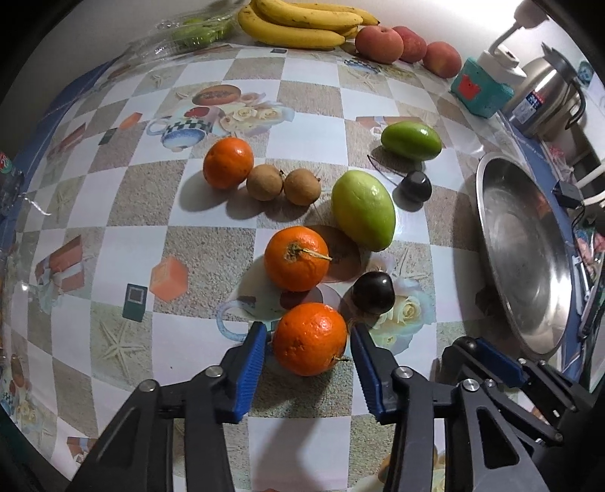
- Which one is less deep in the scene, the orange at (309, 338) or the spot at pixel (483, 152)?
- That's the orange at (309, 338).
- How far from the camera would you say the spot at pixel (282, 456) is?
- 11 centimeters, roughly.
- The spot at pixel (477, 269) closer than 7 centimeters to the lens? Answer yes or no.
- No.
